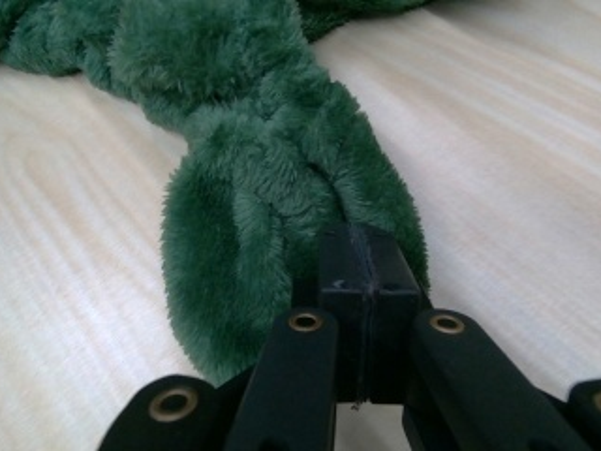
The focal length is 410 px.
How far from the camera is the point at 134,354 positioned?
4.68 inches

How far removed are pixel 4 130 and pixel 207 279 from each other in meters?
0.127

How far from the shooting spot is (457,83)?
141mm

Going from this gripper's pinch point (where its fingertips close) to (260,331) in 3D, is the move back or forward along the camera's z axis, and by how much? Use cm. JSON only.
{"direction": "back", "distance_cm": 2.4}

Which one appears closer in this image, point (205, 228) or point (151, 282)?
point (205, 228)

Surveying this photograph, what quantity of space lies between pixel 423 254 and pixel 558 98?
3.33 inches

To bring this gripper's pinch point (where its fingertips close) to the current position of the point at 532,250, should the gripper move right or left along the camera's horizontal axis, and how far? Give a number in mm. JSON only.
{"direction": "right", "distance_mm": 54}

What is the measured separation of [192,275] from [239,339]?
1.8 cm

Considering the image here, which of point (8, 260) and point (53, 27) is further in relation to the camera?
point (53, 27)

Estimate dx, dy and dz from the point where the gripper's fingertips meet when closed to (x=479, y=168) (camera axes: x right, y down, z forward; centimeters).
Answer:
(4.5, -2.5, 1.5)

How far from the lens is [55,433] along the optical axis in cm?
11.3

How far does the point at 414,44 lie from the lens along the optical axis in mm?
151

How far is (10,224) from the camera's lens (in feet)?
0.471

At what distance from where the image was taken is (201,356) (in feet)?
0.291

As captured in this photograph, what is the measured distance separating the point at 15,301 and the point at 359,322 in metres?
0.117

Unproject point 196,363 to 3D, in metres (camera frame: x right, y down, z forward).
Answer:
(-0.023, 0.030, 0.090)

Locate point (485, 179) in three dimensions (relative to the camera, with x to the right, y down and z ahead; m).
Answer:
(0.058, -0.014, 0.126)

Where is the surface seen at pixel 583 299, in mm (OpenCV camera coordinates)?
(76, 20, 107)

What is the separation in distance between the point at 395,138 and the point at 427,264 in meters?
0.045

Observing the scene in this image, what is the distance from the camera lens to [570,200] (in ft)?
0.391

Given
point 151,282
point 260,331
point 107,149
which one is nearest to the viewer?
point 260,331

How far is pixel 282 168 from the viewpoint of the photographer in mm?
98

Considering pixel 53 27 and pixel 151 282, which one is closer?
pixel 151 282

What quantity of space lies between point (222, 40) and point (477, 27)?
94 millimetres

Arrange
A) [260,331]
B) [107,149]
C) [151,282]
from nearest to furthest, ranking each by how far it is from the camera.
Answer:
[260,331] → [151,282] → [107,149]

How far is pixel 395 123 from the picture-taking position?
0.454 feet

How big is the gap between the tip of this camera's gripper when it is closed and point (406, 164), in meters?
0.040
